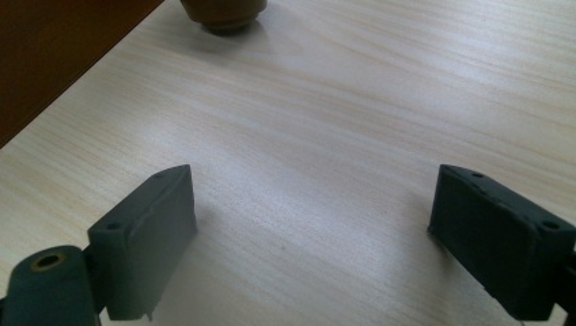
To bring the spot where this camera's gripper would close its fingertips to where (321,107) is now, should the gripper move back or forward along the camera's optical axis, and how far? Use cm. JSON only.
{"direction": "forward", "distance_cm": 1.8}

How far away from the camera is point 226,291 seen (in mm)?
96

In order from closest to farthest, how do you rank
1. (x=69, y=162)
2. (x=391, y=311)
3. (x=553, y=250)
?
1. (x=553, y=250)
2. (x=391, y=311)
3. (x=69, y=162)

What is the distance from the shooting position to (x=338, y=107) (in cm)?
13.0

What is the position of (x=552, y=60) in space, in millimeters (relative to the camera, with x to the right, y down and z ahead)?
(129, -50, 142)

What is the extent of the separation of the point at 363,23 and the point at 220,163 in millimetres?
106

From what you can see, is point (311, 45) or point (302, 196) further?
point (311, 45)

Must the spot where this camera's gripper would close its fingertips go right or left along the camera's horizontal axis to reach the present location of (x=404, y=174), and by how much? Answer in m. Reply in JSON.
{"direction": "right", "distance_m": 0.037}

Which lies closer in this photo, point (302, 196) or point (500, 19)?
point (302, 196)

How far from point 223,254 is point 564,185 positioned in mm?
132

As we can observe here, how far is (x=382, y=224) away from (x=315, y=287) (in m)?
0.033

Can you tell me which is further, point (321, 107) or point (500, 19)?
point (500, 19)

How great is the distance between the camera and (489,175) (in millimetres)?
115

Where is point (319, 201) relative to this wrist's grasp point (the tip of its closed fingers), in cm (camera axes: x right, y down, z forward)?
(0.3, 0.6, -0.2)

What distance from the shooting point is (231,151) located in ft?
0.393

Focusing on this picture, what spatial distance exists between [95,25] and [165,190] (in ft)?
0.369

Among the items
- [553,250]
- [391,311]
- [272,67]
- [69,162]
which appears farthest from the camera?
[272,67]

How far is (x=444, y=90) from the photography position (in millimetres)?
135

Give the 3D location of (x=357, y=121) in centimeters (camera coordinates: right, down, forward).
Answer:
(3.1, -1.8, 12.7)

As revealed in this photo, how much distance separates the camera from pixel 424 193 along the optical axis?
0.112 meters

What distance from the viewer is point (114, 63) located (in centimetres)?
14.2

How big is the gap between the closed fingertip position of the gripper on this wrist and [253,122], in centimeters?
3.7

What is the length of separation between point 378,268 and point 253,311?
4.4cm

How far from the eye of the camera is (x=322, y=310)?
93 millimetres

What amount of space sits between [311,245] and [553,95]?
13.0cm

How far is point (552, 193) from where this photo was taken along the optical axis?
112 mm

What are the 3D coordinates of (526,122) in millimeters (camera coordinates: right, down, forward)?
(104, -18, 126)
